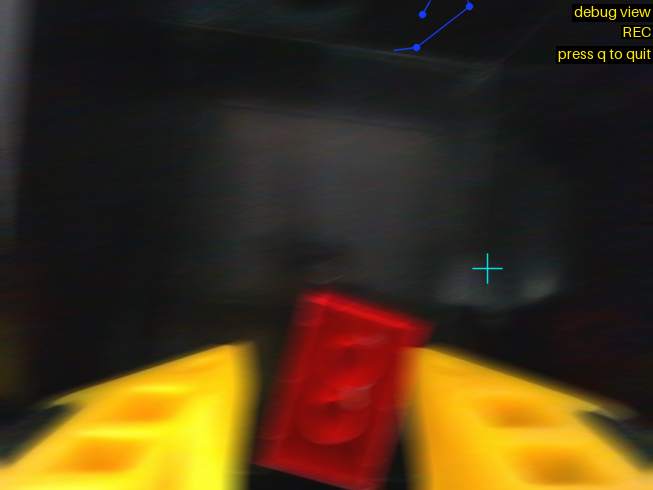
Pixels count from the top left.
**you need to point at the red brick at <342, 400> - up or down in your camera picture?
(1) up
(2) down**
(2)

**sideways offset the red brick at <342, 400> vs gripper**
right by 0.4 cm

